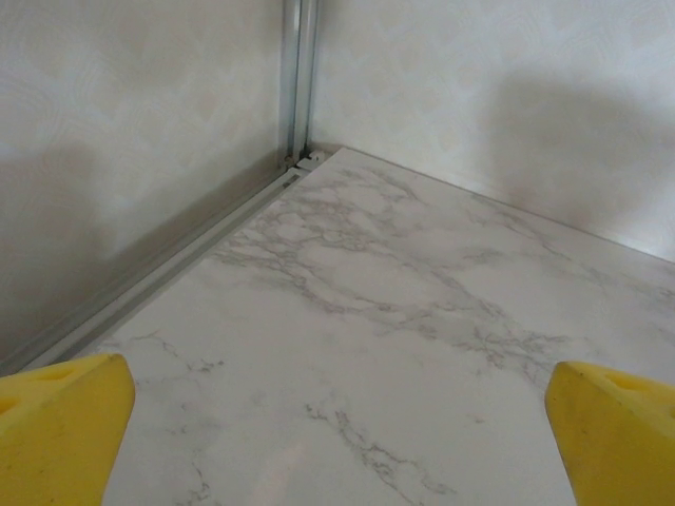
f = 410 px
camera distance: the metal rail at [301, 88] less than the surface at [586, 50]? no
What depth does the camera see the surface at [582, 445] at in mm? about 82 mm
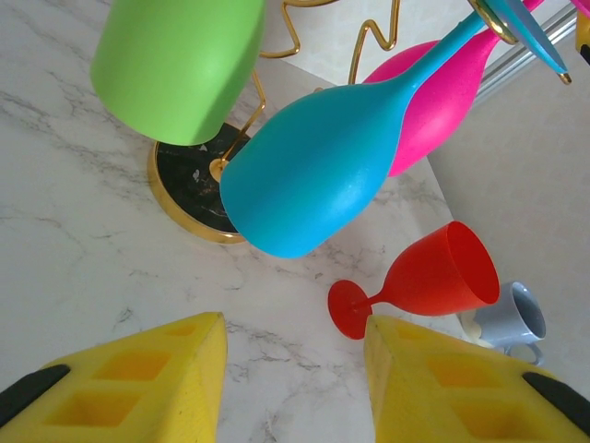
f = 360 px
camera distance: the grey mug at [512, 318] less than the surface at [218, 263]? no
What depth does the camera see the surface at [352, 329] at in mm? about 435 mm
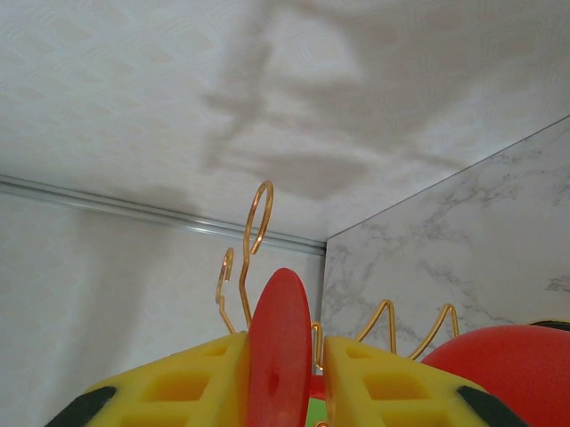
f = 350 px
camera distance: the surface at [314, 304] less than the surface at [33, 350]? no
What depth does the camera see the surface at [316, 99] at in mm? about 366 mm
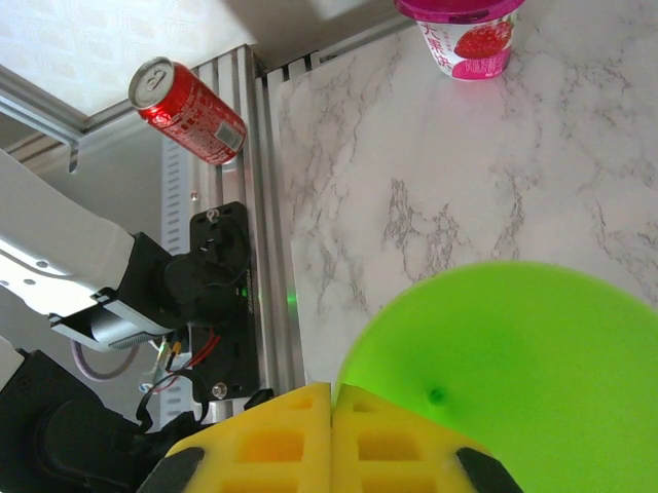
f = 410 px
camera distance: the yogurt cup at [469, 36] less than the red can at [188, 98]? yes
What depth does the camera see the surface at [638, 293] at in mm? about 276 mm
